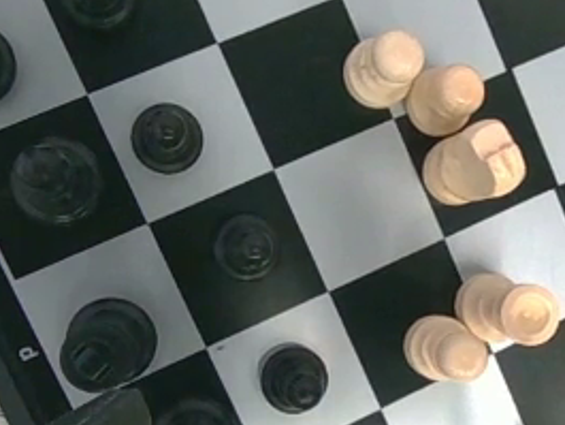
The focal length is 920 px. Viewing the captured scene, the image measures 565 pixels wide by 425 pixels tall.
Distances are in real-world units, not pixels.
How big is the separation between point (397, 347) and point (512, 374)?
3.1 cm

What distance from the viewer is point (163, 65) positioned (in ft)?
0.720

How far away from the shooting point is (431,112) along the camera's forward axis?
0.209 m

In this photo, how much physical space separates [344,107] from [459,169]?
3.7cm

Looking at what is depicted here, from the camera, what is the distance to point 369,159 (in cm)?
22.3

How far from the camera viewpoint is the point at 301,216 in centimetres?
22.1

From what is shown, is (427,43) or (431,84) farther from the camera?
(427,43)

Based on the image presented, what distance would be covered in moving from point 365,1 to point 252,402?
99 millimetres

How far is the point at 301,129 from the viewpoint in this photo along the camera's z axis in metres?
0.222

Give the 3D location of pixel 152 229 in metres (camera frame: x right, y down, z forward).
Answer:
(-0.029, 0.004, 0.217)

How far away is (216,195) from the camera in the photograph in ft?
0.719

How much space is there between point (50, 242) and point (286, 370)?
0.197 ft

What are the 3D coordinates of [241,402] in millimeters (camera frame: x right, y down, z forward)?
(-9, 45, 218)

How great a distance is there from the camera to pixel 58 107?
8.53 inches

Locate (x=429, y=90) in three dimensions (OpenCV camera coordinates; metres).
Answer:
(0.033, -0.027, 0.205)

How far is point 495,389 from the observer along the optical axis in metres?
0.224

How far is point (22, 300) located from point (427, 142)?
0.100 m

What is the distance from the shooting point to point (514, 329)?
0.193 m

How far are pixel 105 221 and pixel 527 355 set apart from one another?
0.350 ft
